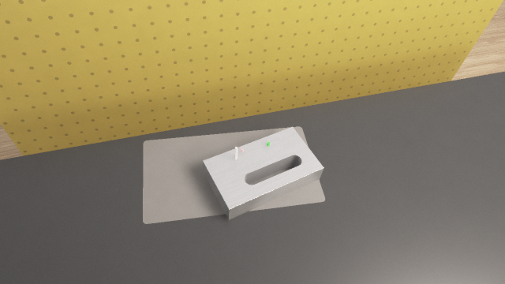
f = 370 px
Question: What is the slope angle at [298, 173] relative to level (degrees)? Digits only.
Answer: 1

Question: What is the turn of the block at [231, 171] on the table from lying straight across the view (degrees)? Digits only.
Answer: 28

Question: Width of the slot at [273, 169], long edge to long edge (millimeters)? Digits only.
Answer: 28

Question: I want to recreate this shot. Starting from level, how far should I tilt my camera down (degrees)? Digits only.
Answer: 52

